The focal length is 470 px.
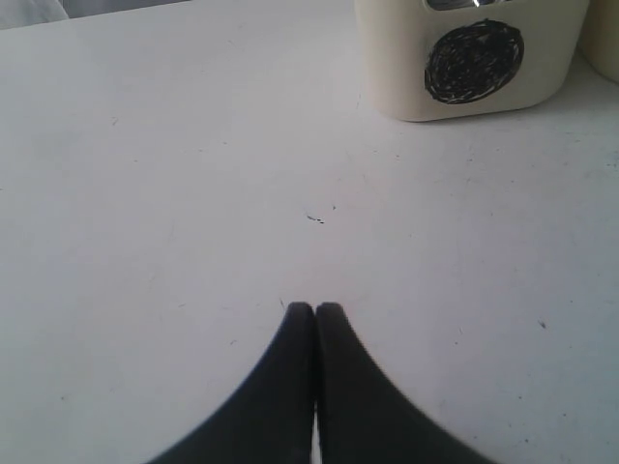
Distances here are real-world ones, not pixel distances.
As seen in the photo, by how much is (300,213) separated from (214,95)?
7.67 inches

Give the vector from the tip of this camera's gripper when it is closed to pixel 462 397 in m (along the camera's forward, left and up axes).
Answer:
(0.102, -0.070, -0.055)

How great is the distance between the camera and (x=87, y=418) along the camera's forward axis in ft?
0.793

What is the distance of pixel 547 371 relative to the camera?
0.225 metres

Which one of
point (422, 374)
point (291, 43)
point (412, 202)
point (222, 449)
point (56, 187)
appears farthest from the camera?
point (291, 43)

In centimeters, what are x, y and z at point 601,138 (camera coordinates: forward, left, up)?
(33.4, -20.3, 5.0)

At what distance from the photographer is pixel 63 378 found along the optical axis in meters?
0.261

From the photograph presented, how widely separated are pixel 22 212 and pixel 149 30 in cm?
32.1

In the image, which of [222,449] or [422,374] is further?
[422,374]

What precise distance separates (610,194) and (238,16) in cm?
46.0

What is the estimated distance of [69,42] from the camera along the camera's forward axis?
61.2cm

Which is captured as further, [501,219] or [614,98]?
[614,98]

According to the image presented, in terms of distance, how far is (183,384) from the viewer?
0.247 m

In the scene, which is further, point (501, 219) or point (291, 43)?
point (291, 43)

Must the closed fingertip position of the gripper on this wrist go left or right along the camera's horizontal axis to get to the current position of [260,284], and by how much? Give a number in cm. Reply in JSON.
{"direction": "left", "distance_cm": 3.0}

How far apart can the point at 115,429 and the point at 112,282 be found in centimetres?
9.8

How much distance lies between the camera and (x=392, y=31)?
1.045 feet

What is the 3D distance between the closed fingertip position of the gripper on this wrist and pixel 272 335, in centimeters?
14.6

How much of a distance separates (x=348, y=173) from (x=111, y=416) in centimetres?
21.2

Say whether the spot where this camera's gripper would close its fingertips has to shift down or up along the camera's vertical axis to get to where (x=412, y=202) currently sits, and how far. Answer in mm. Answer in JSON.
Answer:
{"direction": "up", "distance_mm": 37}

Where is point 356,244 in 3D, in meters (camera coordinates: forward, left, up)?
(0.298, -0.031, -0.021)

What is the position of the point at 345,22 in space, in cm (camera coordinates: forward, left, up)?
(52.8, -4.2, 20.7)

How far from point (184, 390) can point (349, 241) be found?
128 mm

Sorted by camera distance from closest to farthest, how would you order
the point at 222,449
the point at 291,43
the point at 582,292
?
the point at 222,449 → the point at 582,292 → the point at 291,43

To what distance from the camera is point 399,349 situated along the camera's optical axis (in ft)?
0.797

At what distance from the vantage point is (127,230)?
0.339m

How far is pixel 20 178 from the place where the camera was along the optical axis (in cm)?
40.8
